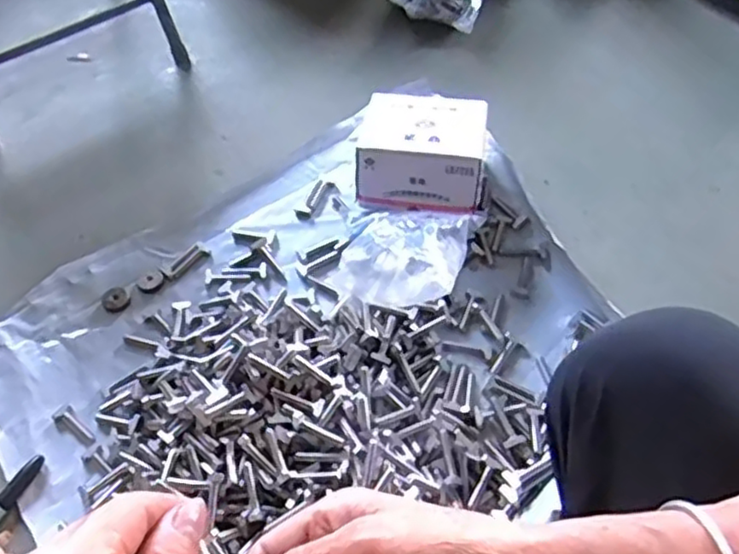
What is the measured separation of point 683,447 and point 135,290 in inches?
25.03

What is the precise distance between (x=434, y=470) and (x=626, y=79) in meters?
0.635

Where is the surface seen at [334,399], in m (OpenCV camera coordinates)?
(-0.035, 0.122, 0.678)

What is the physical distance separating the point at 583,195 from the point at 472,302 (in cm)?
23.5

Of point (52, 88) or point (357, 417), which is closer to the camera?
point (357, 417)

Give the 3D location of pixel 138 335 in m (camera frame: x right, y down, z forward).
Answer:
(-0.264, 0.066, 0.772)

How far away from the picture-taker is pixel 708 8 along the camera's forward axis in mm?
1064

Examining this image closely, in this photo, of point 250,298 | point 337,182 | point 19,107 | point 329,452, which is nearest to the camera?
point 329,452

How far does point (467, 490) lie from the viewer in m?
0.659

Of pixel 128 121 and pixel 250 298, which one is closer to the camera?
pixel 250 298

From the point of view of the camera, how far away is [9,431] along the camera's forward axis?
70.6 cm

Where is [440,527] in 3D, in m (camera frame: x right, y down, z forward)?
(0.027, 0.097, 0.267)

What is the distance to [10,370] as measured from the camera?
744 mm

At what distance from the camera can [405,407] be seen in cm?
68.7

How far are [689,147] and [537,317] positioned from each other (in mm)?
348

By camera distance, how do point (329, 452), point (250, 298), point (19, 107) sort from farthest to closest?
point (19, 107), point (250, 298), point (329, 452)

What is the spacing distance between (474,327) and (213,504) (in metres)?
0.335

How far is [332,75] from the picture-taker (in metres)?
1.021

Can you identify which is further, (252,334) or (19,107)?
(19,107)

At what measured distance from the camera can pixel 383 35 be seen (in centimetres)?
106.8

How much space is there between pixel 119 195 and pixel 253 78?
27.2 cm

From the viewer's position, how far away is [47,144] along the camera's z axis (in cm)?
92.5

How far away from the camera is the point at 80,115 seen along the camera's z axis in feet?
3.168
